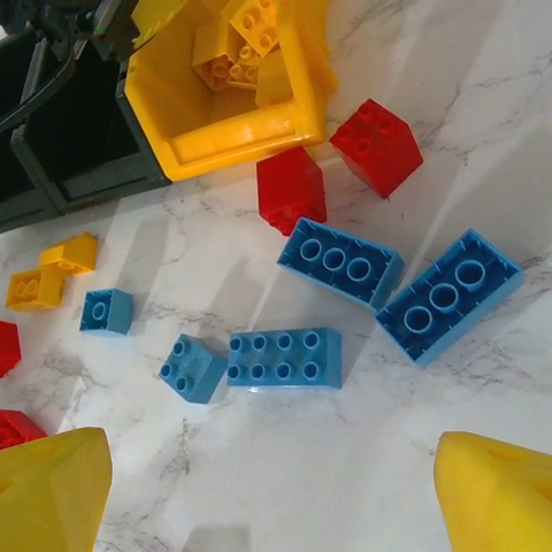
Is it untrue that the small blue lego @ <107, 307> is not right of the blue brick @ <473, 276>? No
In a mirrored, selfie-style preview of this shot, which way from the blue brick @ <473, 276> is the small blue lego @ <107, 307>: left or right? Right
